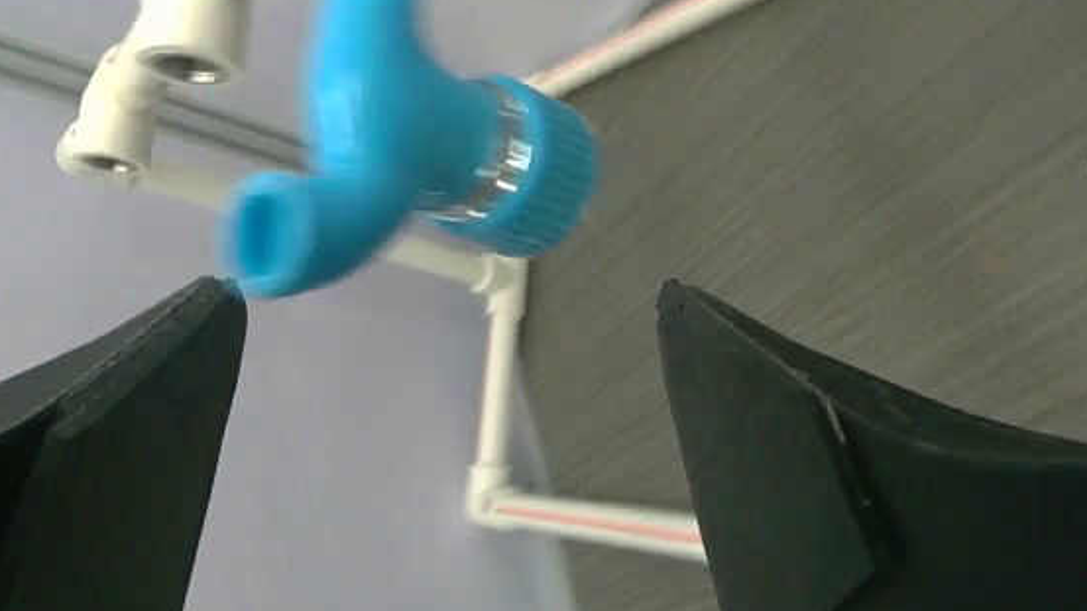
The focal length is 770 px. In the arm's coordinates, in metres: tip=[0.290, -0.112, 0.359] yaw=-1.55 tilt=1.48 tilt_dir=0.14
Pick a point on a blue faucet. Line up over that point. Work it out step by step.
Blue faucet: at (490, 156)
Where the gripper would land: (450, 293)
Gap right in the image: about 0.015 m
Gap up in the image: about 0.023 m
Image right, in the arm's axes = (cos(yaw), sin(yaw)) = (cos(-1.55), sin(-1.55)) = (0.021, -1.000)
Image up, in the arm's axes = (-sin(yaw), cos(yaw)) = (1.000, 0.021)
Move = gap right * image right + gap up * image up = 0.015 * (0.021, -1.000) + 0.023 * (1.000, 0.021) = (0.023, -0.015) m
New position = tip + move = (0.290, -0.112) + (0.023, -0.015) = (0.313, -0.127) m
Length of the move = sqrt(0.023^2 + (-0.015)^2) = 0.027 m
Lined up before the move (within 0.02 m)? 0.027 >= 0.02, so no
